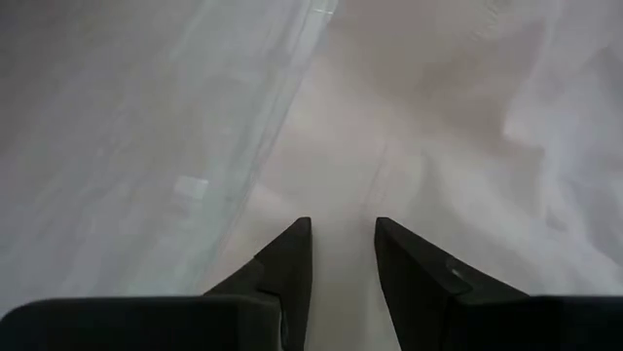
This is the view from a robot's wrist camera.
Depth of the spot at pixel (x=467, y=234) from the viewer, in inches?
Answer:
5.1 inches.
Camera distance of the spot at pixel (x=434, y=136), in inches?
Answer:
5.9 inches.
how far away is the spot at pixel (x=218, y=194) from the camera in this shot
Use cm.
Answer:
13.2 centimeters.
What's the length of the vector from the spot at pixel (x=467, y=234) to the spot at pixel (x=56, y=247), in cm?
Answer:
16.2 centimeters.
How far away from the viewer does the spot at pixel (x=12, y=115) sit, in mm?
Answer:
138 millimeters.
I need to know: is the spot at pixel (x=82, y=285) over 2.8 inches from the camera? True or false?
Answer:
True.
